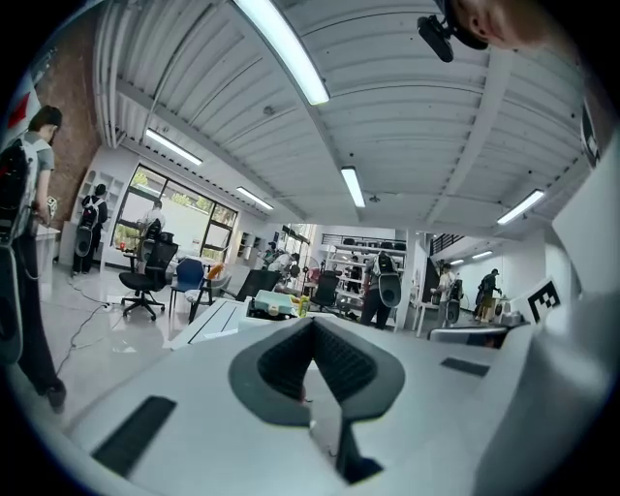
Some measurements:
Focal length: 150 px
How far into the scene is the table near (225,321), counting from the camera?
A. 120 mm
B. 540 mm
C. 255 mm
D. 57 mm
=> B
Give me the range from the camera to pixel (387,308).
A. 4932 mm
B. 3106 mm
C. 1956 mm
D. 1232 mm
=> C
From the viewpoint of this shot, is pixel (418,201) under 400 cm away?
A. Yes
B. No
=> A
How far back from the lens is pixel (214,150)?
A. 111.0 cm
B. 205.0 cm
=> B
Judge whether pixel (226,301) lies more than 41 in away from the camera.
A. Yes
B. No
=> B
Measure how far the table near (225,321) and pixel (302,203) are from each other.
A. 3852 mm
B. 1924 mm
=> A
